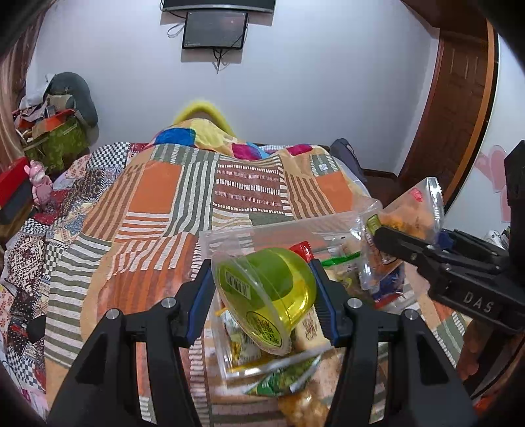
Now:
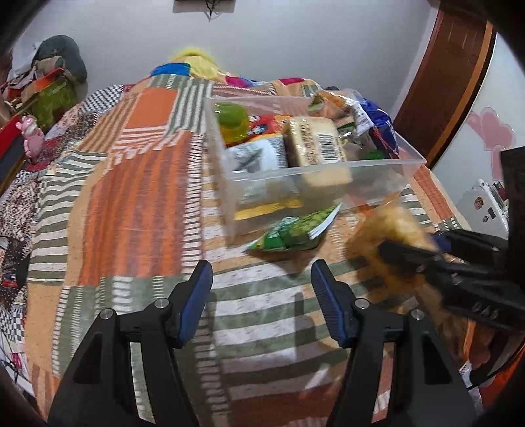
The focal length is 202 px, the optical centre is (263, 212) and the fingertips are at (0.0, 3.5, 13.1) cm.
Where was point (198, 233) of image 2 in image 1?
[202, 370]
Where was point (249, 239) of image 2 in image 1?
[245, 382]
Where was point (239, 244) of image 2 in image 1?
[237, 385]
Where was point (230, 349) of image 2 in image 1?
out of view
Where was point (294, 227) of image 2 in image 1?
[280, 380]
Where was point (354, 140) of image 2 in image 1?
[358, 277]
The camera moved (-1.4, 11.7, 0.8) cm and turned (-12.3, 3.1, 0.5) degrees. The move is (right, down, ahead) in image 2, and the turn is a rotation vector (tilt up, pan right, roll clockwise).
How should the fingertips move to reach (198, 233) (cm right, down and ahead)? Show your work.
In image 1: (202, 370)
Lens distortion: too large to triangulate
Estimated depth ≈ 18.6 cm
Right of the camera ≈ -6.2 cm
Down from the camera ≈ 2.0 cm
From the fingertips = (right, down, depth) − fingertips = (-6.2, 2.0, 18.6) − (0.0, 3.5, 13.1) = (-6.2, -1.5, 5.5) cm
Would closing now pinch that exact spot? no
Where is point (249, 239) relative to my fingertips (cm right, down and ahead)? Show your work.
In image 1: (245, 382)
Lens distortion: too large to triangulate
Estimated depth ≈ 18.1 cm
Right of the camera = (x − centre x) × depth / focal length = (249 − 263) × 18.1 / 202 = -1.3 cm
Down from the camera = (y − centre y) × depth / focal length = (239 − 212) × 18.1 / 202 = 2.4 cm
From the fingertips = (right, down, depth) − fingertips = (-1.3, 2.4, 18.1) − (0.0, 3.5, 13.1) = (-1.3, -1.1, 5.0) cm
Would closing now pinch that exact spot? no
